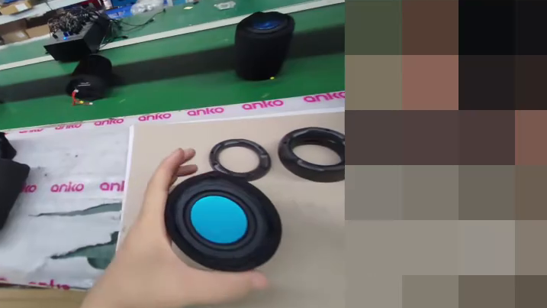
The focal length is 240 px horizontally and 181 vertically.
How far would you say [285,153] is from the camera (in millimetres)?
360

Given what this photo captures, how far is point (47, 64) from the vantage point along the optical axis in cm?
50.2

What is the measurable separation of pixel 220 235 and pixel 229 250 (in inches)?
0.46

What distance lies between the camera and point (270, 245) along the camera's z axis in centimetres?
21.2

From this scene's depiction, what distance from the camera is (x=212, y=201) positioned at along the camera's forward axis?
0.671 ft

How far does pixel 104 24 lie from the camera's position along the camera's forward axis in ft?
1.830

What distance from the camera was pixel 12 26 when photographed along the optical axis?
1.196 m

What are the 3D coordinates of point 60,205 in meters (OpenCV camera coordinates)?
(-0.299, 0.124, 0.305)

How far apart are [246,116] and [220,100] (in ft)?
0.342

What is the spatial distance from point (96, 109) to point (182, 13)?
1.863ft

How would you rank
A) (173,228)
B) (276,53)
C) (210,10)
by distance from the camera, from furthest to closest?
(210,10)
(276,53)
(173,228)

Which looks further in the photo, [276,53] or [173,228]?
[276,53]

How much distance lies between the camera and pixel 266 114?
1.440ft

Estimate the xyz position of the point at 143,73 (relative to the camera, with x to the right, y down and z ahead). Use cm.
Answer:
(-25.6, -23.1, 46.7)

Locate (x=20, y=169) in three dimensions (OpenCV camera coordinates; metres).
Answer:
(-0.387, 0.060, 0.285)

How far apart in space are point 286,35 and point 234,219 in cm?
37.3

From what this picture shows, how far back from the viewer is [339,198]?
372mm

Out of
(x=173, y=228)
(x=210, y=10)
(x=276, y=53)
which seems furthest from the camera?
(x=210, y=10)

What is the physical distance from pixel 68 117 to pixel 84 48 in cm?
29.6

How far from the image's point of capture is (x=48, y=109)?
430mm

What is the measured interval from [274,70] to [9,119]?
0.660m
